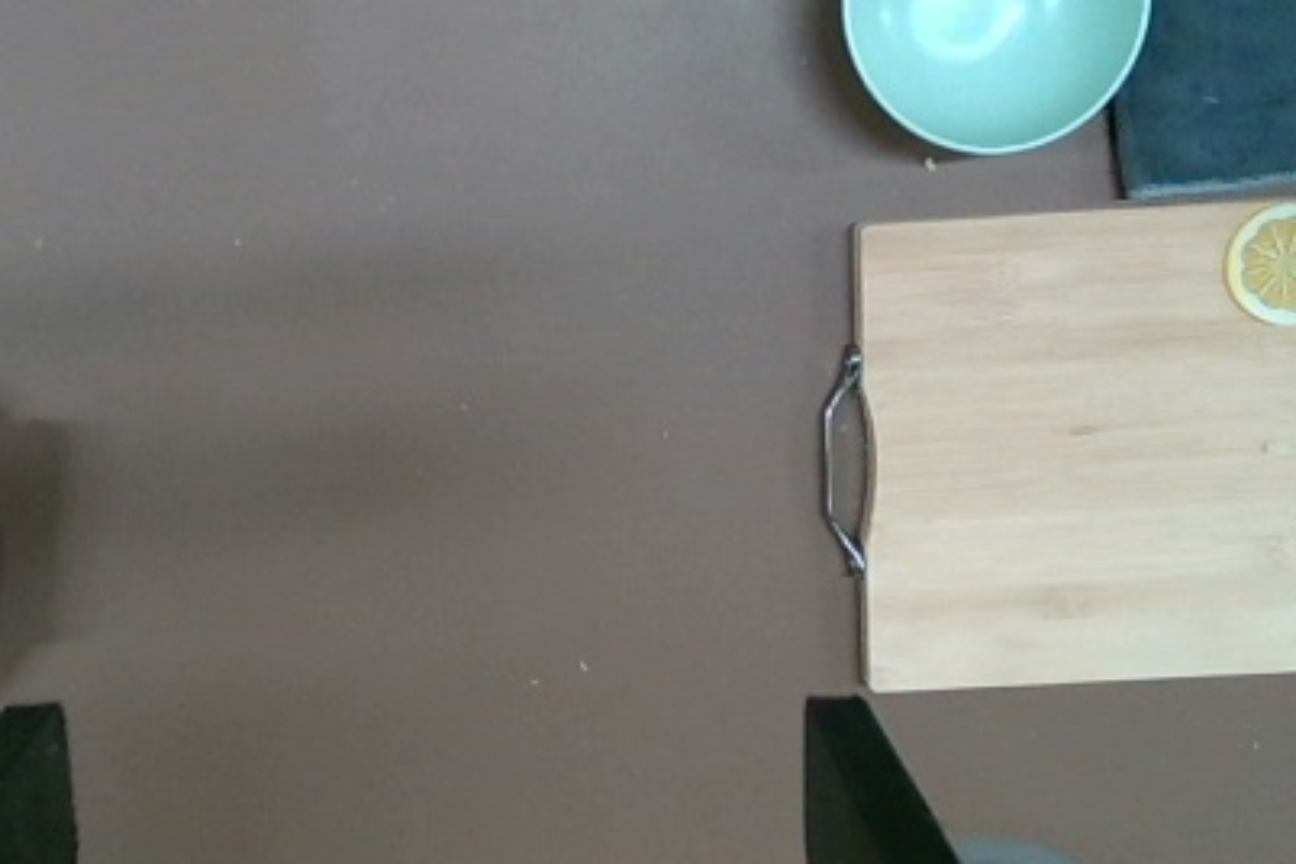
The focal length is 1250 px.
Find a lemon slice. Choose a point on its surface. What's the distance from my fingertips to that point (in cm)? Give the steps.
Where the fingertips would meet: pixel (440, 720), depth ≈ 16.4 cm
Lemon slice: pixel (1284, 259), depth ≈ 58.9 cm
Forward = object depth − fingertip depth = 58.9 − 16.4 = 42.5 cm
Right of the fingertips ≈ 37.3 cm
Down from the fingertips ≈ -6.3 cm
Distance = √(forward² + right² + down²) = √(42.5² + 37.3² + (-6.3)²) = 56.9 cm
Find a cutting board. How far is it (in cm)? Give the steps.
Pixel: (1113, 456)
Edge pixels: (1189, 204), (1212, 674)
Size in the image = √((1212 − 1189)² + (674 − 204)²) = 471 px
True size ≈ 23.7 cm
Distance = focal length × true size ÷ size in the image = 1250 × 23.7 ÷ 471 = 62.9 cm
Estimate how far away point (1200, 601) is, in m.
0.615
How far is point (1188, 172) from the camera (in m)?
0.594
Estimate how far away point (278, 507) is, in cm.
62.7
